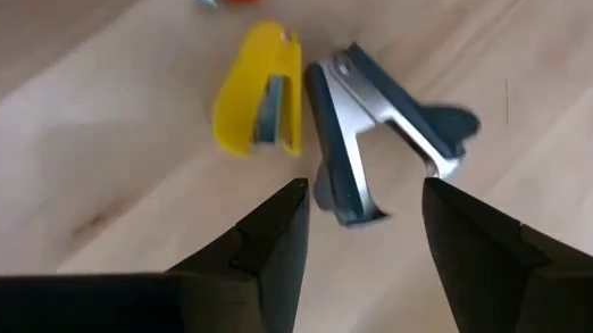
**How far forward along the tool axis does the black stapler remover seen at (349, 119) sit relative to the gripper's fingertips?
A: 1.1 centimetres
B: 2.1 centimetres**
A

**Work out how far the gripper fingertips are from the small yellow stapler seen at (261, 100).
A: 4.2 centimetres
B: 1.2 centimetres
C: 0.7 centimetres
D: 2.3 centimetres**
A

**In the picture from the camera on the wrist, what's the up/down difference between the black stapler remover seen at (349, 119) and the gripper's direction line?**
Up 1.9 centimetres

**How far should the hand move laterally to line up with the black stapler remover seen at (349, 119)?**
Left 0.7 centimetres

